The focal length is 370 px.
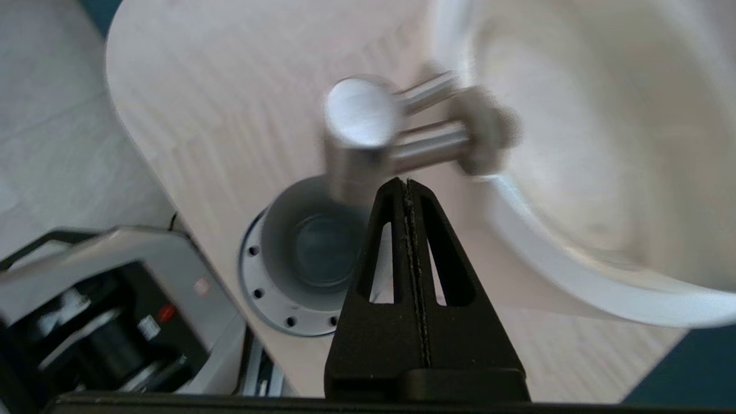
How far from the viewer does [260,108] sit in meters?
0.37

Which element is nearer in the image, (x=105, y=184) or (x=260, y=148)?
(x=260, y=148)

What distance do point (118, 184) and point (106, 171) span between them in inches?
2.15

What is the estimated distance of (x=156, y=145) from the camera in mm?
349

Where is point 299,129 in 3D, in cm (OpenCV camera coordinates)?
(-6.9, -7.8, 37.2)

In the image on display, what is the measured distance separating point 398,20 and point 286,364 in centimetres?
37.5

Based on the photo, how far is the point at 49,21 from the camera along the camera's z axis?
3.664 ft

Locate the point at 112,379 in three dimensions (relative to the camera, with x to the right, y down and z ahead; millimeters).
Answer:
(-540, 365, 771)

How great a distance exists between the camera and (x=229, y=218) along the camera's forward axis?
1.132 feet

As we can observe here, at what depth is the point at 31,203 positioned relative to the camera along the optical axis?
1011mm

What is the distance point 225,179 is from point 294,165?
0.07 meters

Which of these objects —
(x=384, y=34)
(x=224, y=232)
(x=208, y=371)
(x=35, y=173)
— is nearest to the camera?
(x=224, y=232)

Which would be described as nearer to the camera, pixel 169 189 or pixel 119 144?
pixel 169 189

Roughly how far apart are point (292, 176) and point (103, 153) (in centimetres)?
98.9

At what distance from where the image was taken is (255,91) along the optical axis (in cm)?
37.3

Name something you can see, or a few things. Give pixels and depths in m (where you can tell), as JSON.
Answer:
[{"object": "cup", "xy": [313, 241]}, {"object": "tap", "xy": [359, 133], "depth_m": 0.100}]

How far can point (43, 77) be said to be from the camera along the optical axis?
1.08m

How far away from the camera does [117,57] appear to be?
360 mm
